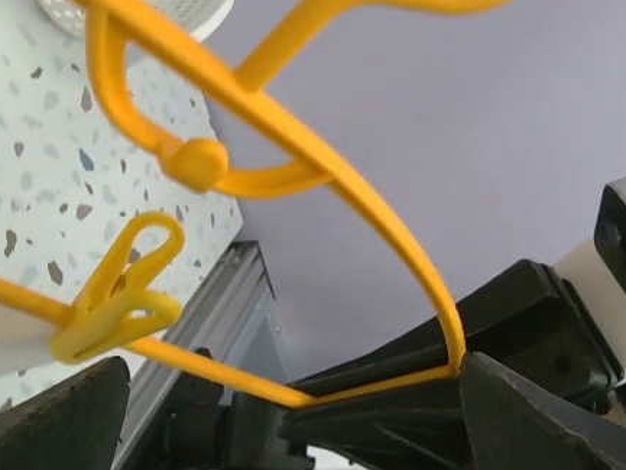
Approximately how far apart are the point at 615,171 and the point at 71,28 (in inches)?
22.06

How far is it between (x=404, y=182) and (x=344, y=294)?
0.20 m

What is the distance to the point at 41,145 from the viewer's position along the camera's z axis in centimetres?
44.5

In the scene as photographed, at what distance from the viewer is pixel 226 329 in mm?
692

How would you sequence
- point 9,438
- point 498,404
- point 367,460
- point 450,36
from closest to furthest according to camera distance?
point 9,438 < point 498,404 < point 367,460 < point 450,36

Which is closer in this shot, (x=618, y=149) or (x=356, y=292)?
(x=618, y=149)

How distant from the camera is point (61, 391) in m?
0.11

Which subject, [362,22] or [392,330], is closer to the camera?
[362,22]

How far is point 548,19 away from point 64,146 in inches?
18.54

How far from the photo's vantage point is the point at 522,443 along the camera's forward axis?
0.330ft

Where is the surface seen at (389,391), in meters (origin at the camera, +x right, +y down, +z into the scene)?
(0.030, 0.062, 0.219)

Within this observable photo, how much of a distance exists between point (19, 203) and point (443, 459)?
35.0cm

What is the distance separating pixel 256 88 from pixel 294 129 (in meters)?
0.01

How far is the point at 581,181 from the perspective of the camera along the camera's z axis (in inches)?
25.03

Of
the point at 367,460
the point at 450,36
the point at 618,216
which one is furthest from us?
the point at 450,36

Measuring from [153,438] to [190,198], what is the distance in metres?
0.26

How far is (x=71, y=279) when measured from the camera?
0.46 meters

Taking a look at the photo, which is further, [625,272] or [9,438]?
[625,272]

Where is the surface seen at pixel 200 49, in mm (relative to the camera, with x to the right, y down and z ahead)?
(-22, -36, 112)

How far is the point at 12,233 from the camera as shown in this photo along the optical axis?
0.41m

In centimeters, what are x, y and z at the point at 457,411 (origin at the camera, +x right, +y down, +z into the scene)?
(5.6, 6.9, 21.5)

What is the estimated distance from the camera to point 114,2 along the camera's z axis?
102mm

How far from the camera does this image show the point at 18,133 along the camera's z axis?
1.394ft
